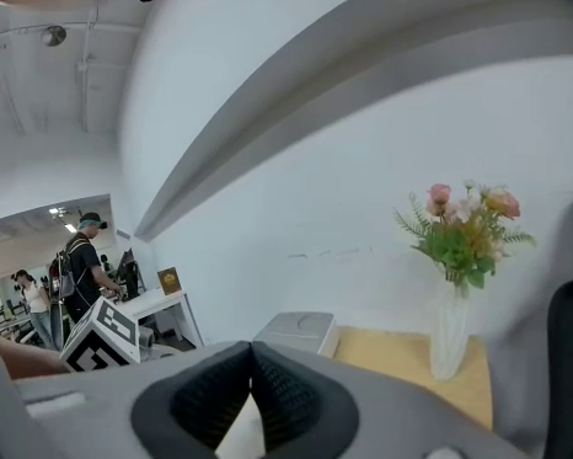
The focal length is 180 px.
What's the z-distance of the spot at 221,273 from the camera in cm? Number only.
=> 97.7
Which is nearer in depth, the spot at 287,198 or the spot at 224,180?
=> spot at 287,198
How far does the camera sit from the spot at 159,87 in cm? Number only.
=> 79.6
